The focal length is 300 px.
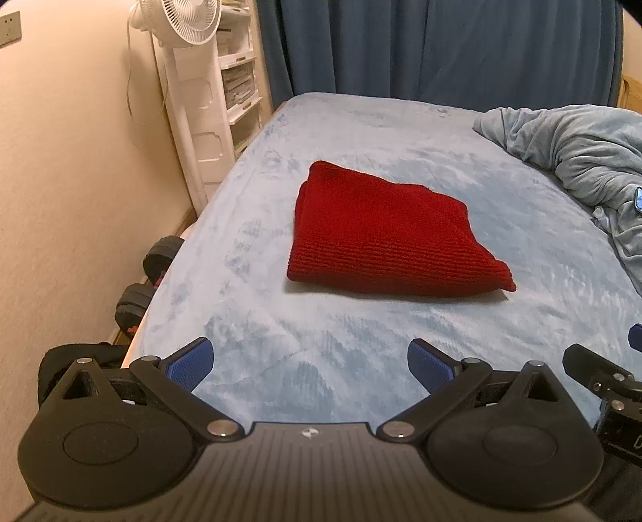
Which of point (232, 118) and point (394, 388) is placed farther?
point (232, 118)

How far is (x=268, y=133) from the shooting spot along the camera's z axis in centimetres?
89.6

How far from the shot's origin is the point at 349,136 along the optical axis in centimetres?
86.4

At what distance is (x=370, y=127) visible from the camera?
36.72 inches

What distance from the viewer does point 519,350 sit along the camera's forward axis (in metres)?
0.330

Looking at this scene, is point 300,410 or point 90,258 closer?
point 300,410

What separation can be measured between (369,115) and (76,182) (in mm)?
1032

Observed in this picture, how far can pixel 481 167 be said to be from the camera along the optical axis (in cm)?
72.2

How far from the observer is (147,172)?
0.931 meters

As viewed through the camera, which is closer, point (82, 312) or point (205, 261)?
point (205, 261)

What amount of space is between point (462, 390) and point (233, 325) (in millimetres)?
331

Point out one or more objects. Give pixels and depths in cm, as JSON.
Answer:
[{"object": "red knitted garment", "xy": [380, 237], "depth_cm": 38.6}, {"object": "bed", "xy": [248, 225], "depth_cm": 52.9}]

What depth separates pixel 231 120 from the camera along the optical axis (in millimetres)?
1033

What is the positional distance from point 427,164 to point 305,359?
0.624 m

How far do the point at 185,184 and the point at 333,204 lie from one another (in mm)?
1010

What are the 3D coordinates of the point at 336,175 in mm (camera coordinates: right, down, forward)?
(41, -162, 489)

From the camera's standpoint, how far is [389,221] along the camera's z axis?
0.409 meters

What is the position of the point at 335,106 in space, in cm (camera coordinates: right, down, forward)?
(9.9, -69.9, 113.0)
